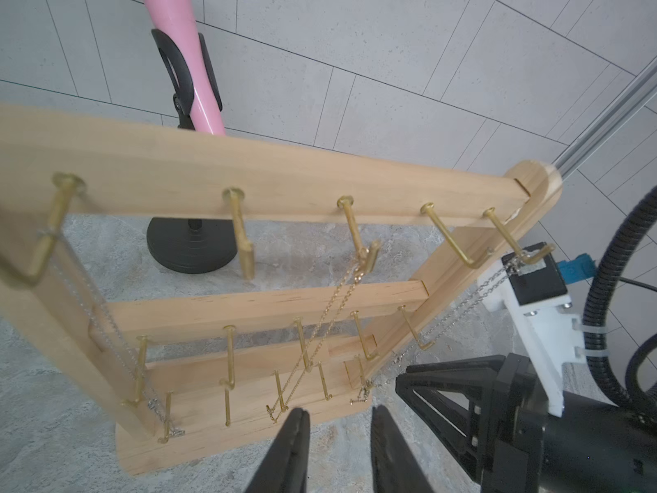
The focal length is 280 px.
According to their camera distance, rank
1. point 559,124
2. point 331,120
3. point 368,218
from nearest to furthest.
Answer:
point 368,218 < point 331,120 < point 559,124

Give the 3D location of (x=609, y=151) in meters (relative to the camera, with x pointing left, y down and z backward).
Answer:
(-0.551, -0.174, -0.523)

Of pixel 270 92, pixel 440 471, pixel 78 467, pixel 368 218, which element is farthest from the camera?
pixel 270 92

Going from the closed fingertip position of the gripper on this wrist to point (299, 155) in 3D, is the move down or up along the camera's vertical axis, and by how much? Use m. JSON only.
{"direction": "up", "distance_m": 0.082}

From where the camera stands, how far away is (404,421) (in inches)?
12.24

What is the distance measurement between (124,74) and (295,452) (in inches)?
18.57

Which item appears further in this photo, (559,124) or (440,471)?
(559,124)

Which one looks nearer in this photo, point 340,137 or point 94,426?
point 94,426

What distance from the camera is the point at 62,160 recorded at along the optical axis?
68 mm

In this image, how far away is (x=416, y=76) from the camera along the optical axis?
1.410ft

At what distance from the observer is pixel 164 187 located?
80 millimetres

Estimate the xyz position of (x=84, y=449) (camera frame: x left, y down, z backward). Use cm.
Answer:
(20.0, 15.6, -22.8)

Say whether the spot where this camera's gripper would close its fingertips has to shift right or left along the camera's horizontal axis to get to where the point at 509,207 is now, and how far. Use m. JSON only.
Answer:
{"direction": "right", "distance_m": 0.087}

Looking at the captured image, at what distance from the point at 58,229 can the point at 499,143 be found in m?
0.648

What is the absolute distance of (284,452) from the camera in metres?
0.069

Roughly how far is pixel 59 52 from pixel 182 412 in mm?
415

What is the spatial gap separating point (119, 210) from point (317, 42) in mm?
391

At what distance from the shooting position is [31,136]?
0.065 meters

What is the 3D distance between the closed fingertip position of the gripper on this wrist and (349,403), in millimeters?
235

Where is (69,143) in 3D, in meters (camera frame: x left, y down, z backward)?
(0.060, -0.022, -0.068)

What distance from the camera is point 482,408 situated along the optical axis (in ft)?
0.557

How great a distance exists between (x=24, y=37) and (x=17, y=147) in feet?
1.441

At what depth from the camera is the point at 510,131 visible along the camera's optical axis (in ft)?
1.714

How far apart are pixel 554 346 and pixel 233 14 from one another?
1.481ft

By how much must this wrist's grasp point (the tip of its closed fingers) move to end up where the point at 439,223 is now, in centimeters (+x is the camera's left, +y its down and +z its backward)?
(-4.3, -6.3, -2.1)

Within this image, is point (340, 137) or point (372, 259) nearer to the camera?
point (372, 259)

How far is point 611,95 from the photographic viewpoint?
49.7 centimetres
